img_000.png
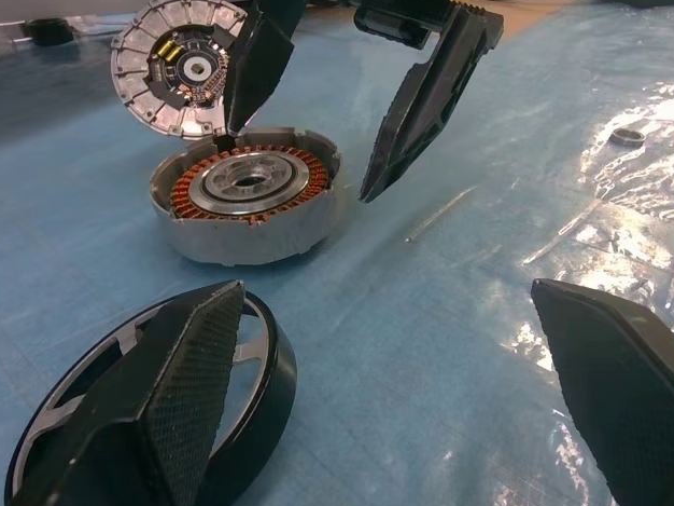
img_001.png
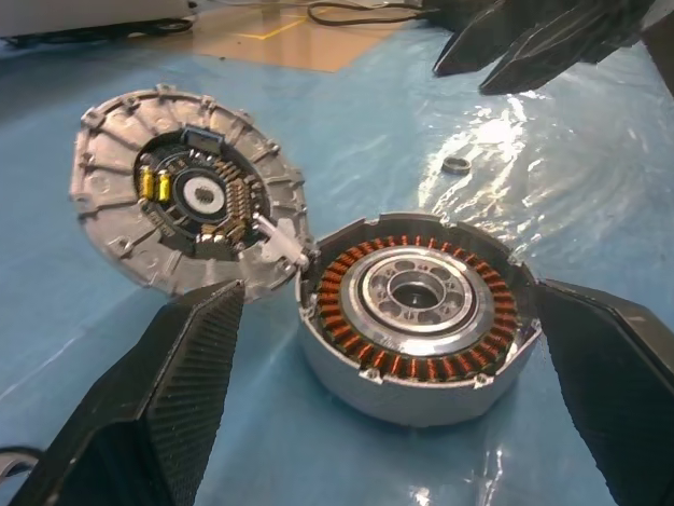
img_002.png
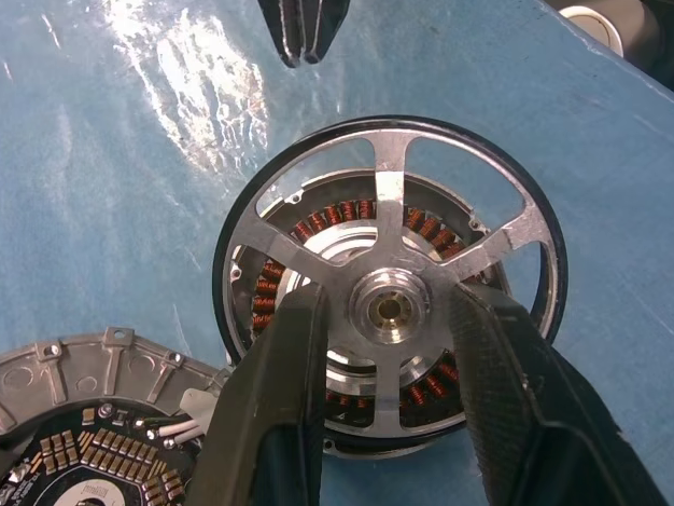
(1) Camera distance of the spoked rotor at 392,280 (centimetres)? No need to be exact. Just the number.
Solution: 10
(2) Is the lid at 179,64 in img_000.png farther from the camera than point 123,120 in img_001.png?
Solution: Yep
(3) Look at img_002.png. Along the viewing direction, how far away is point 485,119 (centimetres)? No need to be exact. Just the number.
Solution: 19
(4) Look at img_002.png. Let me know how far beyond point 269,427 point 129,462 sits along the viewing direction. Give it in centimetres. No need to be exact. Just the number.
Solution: 5
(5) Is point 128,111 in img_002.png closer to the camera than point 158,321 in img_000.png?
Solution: Nope
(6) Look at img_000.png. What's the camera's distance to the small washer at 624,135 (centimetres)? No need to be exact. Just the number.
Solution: 29
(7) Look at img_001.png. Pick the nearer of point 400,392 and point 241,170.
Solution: point 400,392
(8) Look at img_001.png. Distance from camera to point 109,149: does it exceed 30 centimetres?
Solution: Nope
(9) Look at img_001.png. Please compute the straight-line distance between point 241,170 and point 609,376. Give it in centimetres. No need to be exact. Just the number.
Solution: 15
